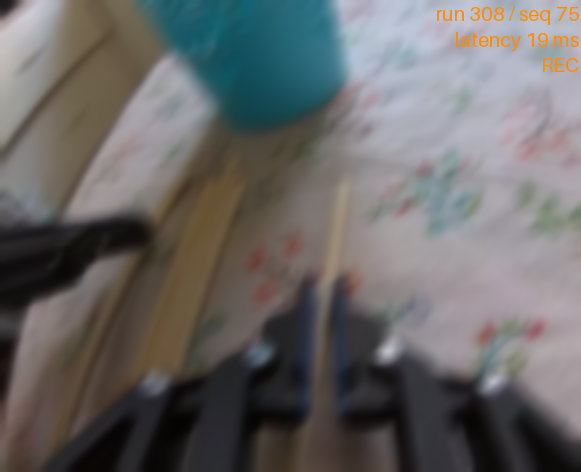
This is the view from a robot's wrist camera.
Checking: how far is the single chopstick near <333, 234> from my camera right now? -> 145 millimetres
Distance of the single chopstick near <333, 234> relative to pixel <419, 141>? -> 68 millimetres
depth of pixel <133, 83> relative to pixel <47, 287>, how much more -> 1248 millimetres
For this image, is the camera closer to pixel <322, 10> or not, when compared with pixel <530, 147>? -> No
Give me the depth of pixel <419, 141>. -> 157 millimetres
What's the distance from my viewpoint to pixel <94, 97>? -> 1163 millimetres
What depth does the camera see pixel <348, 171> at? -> 164 millimetres
